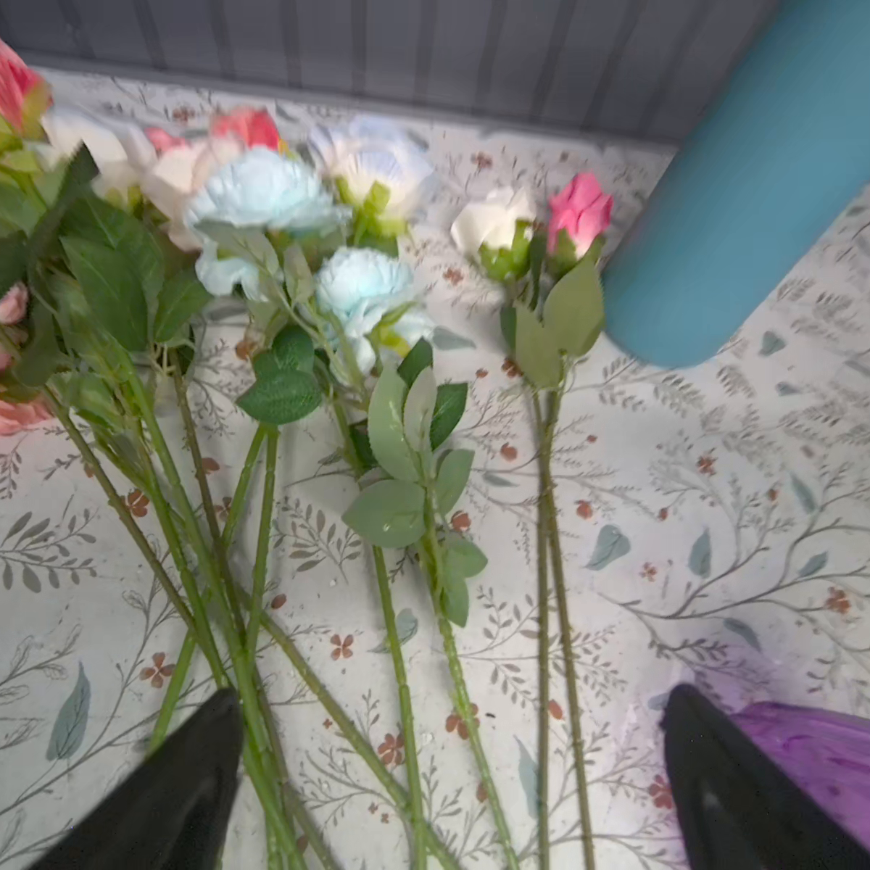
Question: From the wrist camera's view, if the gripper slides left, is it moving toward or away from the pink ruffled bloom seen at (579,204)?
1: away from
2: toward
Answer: 1

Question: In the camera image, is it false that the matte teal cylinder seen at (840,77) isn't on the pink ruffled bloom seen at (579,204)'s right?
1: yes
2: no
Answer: 1

